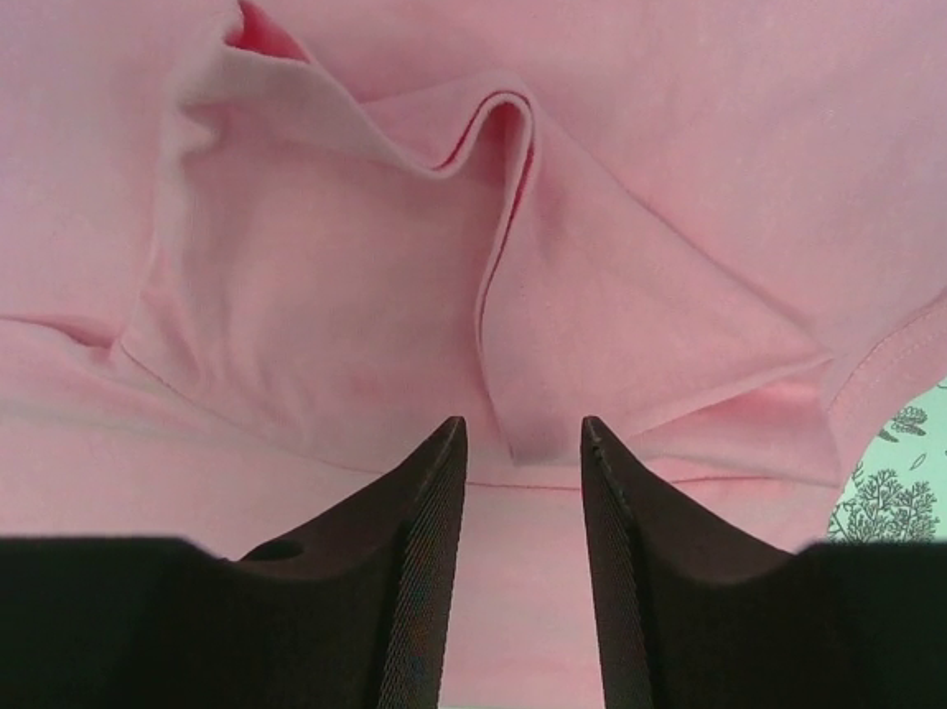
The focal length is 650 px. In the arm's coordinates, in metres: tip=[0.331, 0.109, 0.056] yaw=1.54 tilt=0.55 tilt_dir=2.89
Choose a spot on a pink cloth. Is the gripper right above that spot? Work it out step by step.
Pink cloth: pixel (671, 193)
Going straight down, the gripper lands at: (507, 378)
Offset right in the image ≈ 0.048 m
Offset up in the image ≈ 0.048 m
Image right, in the arm's axes = (cos(yaw), sin(yaw)) = (cos(1.54), sin(1.54)) = (0.031, 1.000)
Image up, in the arm's axes = (-sin(yaw), cos(yaw)) = (-1.000, 0.031)
Move = offset right × image right + offset up × image up = 0.048 × (0.031, 1.000) + 0.048 × (-1.000, 0.031) = (-0.047, 0.049) m
Goal = tip + move = (0.331, 0.109) + (-0.047, 0.049) = (0.284, 0.158) m
Length of the move = √((-0.047)² + 0.049²) = 0.068 m
Lined up (within 0.02 m)? 0.068 ≥ 0.02, so no
